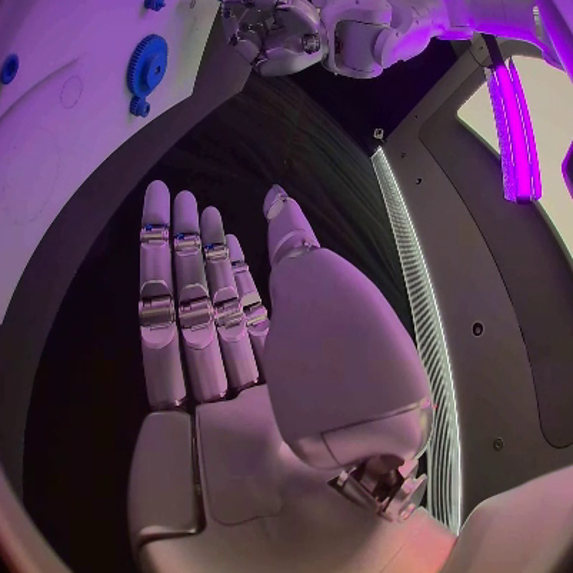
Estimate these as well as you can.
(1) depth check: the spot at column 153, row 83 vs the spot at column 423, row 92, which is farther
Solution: The spot at column 423, row 92
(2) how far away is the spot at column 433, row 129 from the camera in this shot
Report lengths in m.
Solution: 1.54 m
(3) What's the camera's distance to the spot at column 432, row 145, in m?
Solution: 1.54 m
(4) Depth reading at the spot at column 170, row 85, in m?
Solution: 0.18 m
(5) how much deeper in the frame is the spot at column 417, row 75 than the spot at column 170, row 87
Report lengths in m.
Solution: 1.37 m
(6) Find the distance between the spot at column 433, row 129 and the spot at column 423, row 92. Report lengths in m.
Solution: 0.73 m
